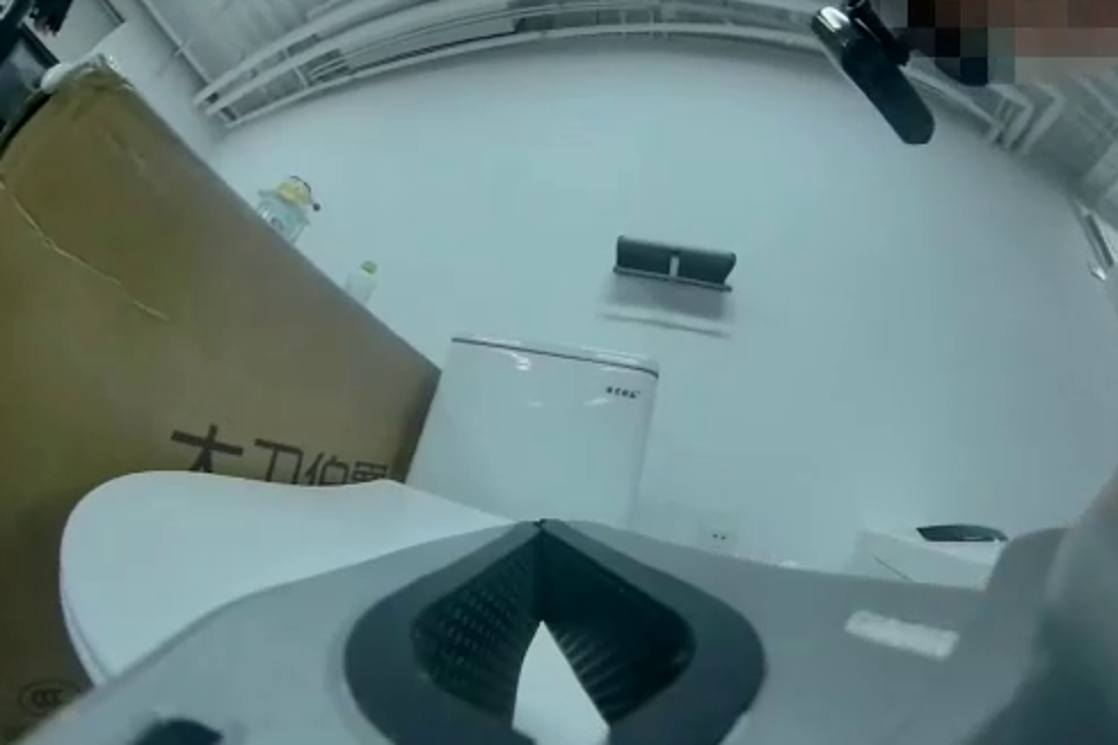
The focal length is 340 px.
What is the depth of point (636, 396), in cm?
49.9
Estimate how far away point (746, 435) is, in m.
0.674
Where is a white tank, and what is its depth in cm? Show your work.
Pixel: (531, 430)
Edges: (431, 412), (643, 449)
Apparent span = sqrt((643 - 431)**2 + (449 - 412)**2) = 215 px
Actual span ~ 34.1 cm
Distance from the camera = focal length * actual span / apparent span = 340 * 34.1 / 215 = 53.9 cm
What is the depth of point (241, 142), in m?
2.117
